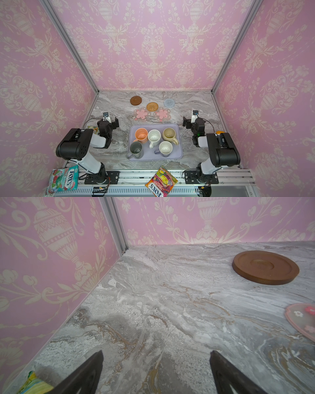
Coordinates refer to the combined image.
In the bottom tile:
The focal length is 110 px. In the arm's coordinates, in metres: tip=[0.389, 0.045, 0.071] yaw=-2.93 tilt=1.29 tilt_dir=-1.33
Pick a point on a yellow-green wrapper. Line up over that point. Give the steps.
Yellow-green wrapper: at (33, 382)
Spot straight below the gripper: (161, 375)
Error right in the picture ≈ -0.155 m
Error up in the picture ≈ -0.006 m
Picture right, in the arm's axes = (cos(yaw), sin(yaw)) = (cos(-2.93), sin(-2.93)) = (-0.978, -0.210)
Picture up, in the arm's axes = (-sin(yaw), cos(yaw)) = (0.210, -0.978)
Move = error right * picture right + error up * picture up = -0.155 * (-0.978, -0.210) + (-0.006) * (0.210, -0.978) = (0.150, 0.038) m
Target = tip + move = (0.389, 0.045) + (0.150, 0.038) = (0.539, 0.083) m
Distance to move = sqrt(0.150^2 + 0.038^2) = 0.155 m
Lined up before moving (within 0.02 m)? 0.155 >= 0.02, so no
